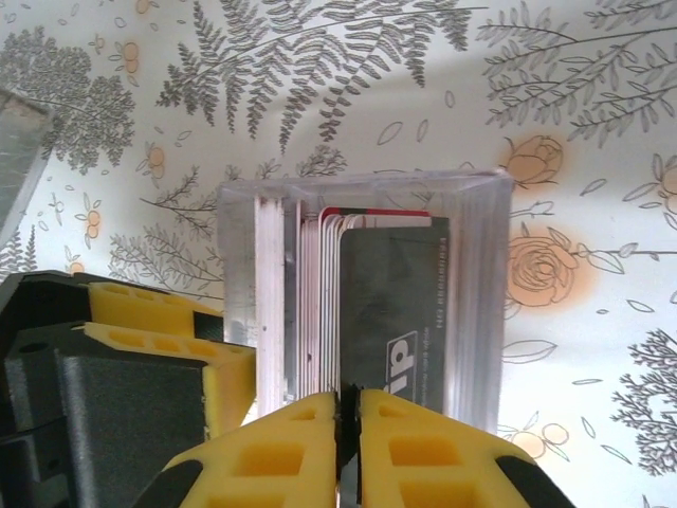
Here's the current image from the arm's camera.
Camera-to-dark card at pixel (386,307) range? No need to be exact.
Answer:
~109 millimetres
The spot at (103,478) or the spot at (38,301): which one is farther away from the camera?
Answer:
the spot at (38,301)
Checking: how far is the spot at (91,233) from my camera right now? No need to be exact.
Answer:
~245 millimetres
Find the distance between the spot at (399,202) and the camera. No need to be exact.
Answer:
~160 millimetres
am i right that the spot at (513,456) is further from camera than the spot at (104,149)
Answer:
no
The spot at (122,133) — depth? No need to be exact.
Answer:
~229 millimetres
Give the 3D distance separating the dark card at pixel (386,307) and the spot at (399,202). No need to be exact.
Answer:
~62 millimetres
